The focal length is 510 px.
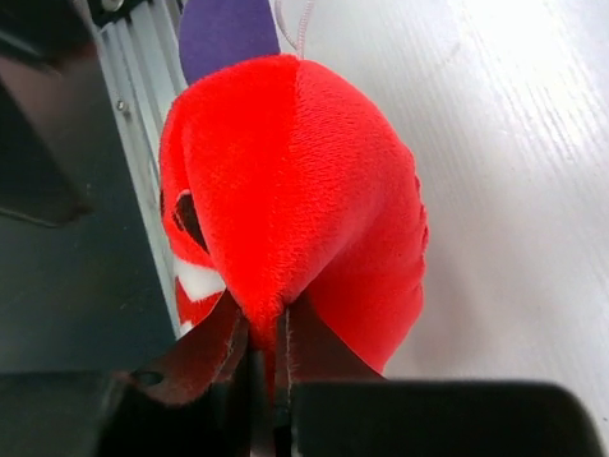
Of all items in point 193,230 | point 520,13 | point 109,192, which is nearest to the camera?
point 193,230

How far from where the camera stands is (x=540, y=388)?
0.114 ft

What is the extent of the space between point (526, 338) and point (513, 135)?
0.408 feet

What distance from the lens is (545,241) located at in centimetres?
30.6

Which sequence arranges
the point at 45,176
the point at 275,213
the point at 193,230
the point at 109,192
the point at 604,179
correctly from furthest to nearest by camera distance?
1. the point at 109,192
2. the point at 604,179
3. the point at 45,176
4. the point at 193,230
5. the point at 275,213

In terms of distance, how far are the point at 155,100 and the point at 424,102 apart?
0.241 metres

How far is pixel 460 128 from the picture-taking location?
329 mm

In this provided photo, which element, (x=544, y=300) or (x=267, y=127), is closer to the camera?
(x=267, y=127)

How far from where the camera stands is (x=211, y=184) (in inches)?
4.76

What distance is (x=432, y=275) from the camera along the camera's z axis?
335mm

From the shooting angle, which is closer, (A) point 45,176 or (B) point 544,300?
(A) point 45,176

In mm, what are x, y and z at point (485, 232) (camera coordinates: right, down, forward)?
(114, 3, 321)

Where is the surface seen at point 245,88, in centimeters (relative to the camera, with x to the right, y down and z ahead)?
(-1.5, -3.6, 13.0)

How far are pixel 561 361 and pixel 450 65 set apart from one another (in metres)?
0.196

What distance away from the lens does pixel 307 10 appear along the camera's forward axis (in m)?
0.375

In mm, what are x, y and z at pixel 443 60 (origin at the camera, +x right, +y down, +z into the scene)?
(92, -112, 334)

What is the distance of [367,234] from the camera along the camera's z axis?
143mm

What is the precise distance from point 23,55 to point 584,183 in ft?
0.978

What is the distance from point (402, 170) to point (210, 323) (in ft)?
0.255

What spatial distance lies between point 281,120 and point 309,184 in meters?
0.018

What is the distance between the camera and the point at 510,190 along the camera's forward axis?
0.315 metres

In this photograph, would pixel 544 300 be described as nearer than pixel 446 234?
Yes

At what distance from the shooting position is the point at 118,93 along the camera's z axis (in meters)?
0.465
